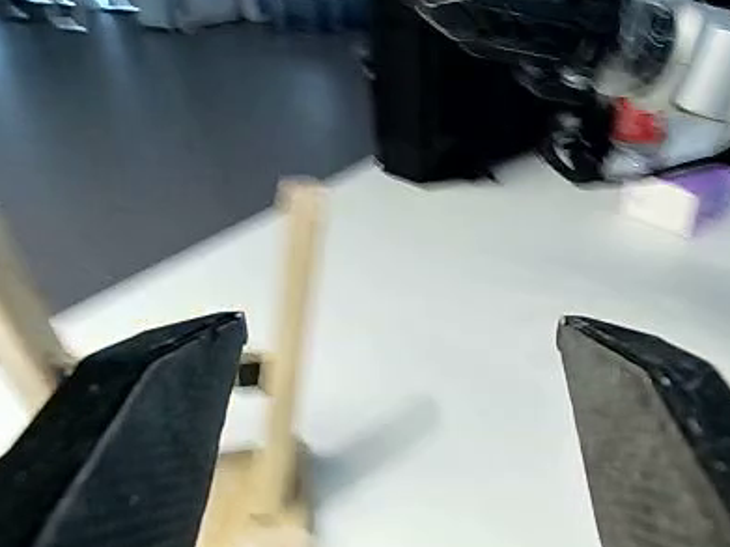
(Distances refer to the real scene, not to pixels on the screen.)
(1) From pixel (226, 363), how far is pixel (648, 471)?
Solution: 6.6 centimeters
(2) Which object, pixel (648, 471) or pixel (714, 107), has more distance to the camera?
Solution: pixel (714, 107)
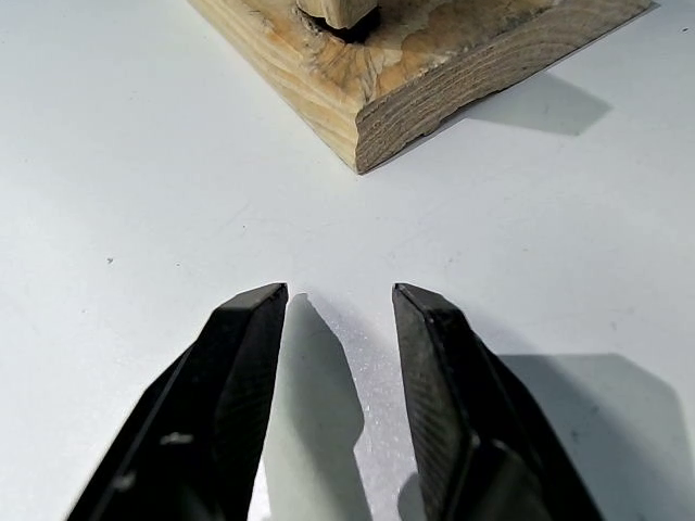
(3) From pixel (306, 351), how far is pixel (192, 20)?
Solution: 20.9 centimeters
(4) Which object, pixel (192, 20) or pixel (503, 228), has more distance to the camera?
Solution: pixel (192, 20)
